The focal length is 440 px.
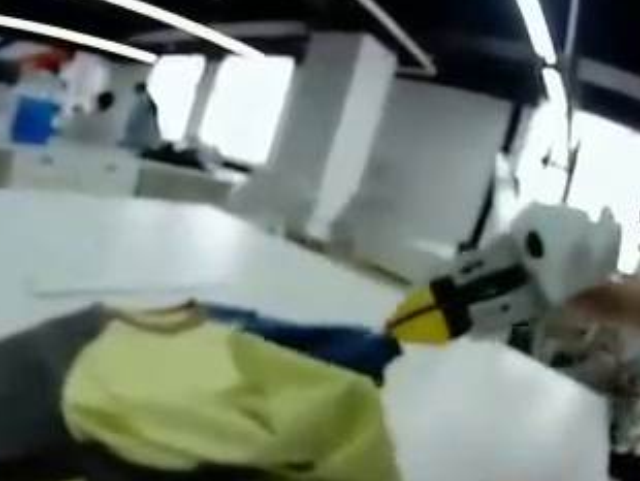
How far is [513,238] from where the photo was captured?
0.33m

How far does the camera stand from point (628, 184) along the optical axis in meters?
3.70

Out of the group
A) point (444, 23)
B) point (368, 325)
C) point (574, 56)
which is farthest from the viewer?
point (444, 23)

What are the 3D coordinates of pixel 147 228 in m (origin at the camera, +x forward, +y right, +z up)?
(0.833, -0.343, 0.032)

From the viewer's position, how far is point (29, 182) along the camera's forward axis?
195.7cm

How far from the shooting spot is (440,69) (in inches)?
197.36

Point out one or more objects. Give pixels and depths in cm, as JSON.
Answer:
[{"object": "crumpled garment", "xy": [193, 413], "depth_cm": 26.1}]

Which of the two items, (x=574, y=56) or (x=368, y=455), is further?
(x=574, y=56)

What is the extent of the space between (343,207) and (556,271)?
468.3 centimetres

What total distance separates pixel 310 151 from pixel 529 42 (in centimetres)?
259.9

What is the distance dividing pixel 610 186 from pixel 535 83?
1.39 meters

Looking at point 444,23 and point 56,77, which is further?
point 56,77

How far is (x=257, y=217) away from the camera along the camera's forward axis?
291.9 centimetres

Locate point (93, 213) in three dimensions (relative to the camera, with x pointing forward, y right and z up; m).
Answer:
(0.836, -0.469, 0.069)

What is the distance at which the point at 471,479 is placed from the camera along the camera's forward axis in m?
0.32

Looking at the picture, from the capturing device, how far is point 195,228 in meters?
0.99

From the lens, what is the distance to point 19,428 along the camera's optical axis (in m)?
0.21

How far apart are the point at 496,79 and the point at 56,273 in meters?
5.23
